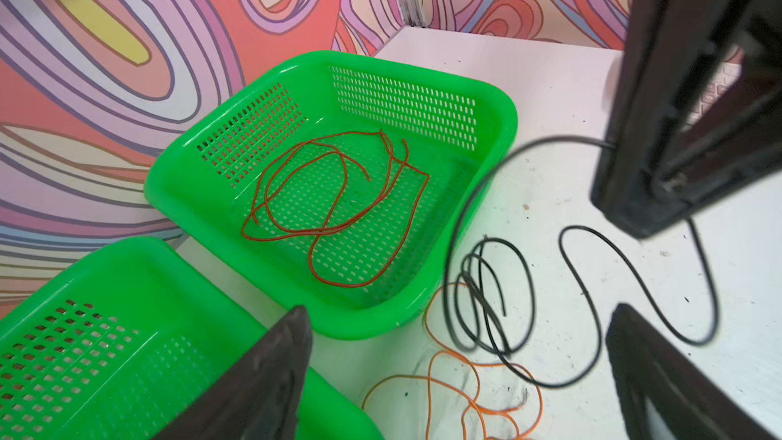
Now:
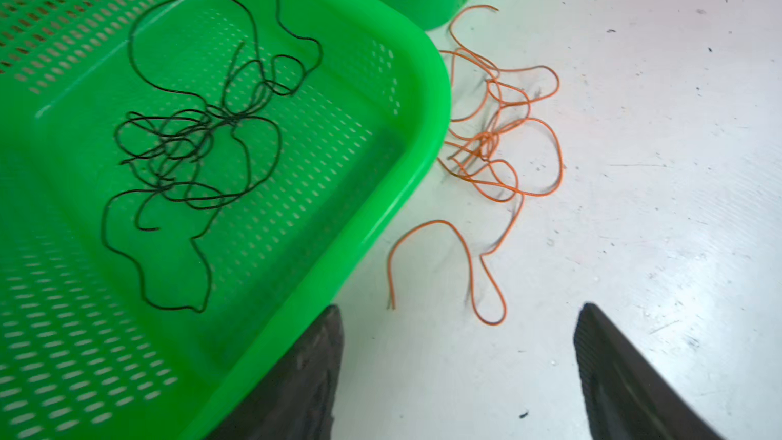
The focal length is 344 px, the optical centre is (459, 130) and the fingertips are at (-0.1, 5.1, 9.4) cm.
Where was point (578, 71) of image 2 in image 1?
[562, 352]
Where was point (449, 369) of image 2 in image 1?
out of view
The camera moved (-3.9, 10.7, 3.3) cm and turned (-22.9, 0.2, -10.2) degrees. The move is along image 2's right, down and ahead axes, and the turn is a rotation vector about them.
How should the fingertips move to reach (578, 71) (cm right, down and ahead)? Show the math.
In image 1: (562, 352)
Lens distortion: small, but non-square pixels can throw off triangulation
Depth: about 29.8 cm
Right of the camera: about 10.3 cm
Down from the camera: about -4.8 cm
Offset = (right, down, depth) - fingertips = (10.3, -4.8, 29.8) - (-0.1, 5.1, 9.4) = (10.4, -9.9, 20.4) cm
Would closing now pinch that exact spot? no
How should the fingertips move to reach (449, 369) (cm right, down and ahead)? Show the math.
In image 1: out of view, so can't triangulate
Depth: about 21.9 cm
Right of the camera: about -0.6 cm
Down from the camera: about 14.2 cm
Offset = (right, down, depth) - fingertips = (-0.6, 14.2, 21.9) - (-0.1, 5.1, 9.4) = (-0.5, 9.1, 12.5) cm
Would closing now pinch that exact spot? no
